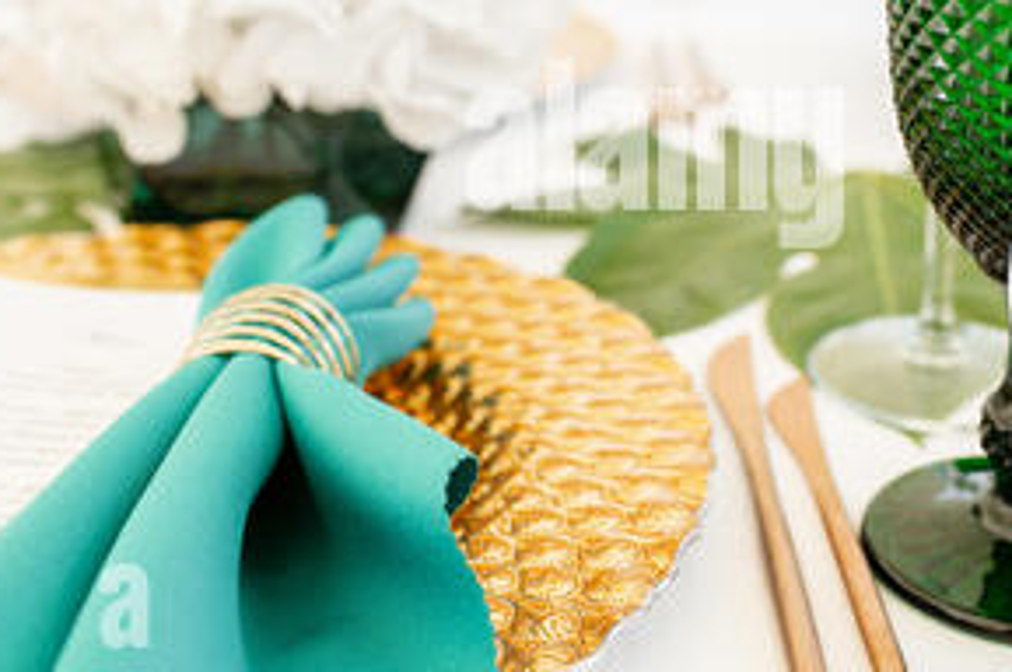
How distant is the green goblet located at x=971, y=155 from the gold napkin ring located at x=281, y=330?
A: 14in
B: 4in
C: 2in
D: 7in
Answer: D
